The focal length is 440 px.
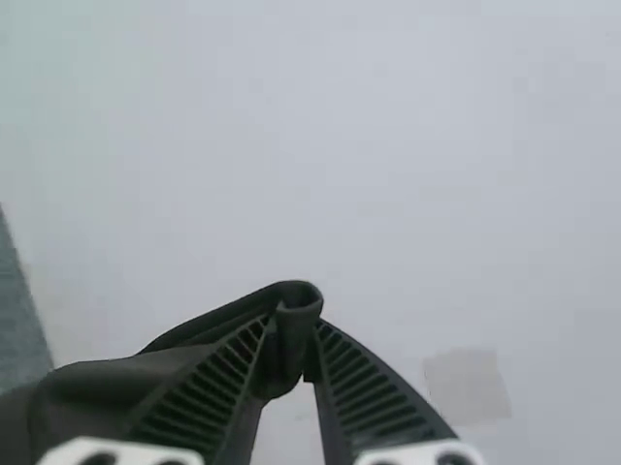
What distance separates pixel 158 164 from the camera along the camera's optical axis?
1.228 feet

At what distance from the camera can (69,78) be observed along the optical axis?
1.280ft

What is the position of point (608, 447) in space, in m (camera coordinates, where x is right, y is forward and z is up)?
(0.227, 0.328, -0.164)

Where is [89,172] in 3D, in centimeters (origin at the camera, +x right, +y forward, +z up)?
(-18.9, 38.6, 4.9)

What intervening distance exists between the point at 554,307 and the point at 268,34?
31.5 centimetres

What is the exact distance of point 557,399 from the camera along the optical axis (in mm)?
337

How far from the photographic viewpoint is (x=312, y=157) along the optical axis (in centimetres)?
35.2

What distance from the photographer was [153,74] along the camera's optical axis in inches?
14.72

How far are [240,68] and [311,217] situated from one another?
0.137 metres

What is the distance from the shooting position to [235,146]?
0.361 metres

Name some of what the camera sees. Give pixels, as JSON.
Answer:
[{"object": "olive shirt", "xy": [296, 303]}]

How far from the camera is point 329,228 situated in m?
0.353

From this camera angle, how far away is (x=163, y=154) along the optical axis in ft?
1.221

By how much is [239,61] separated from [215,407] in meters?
0.328
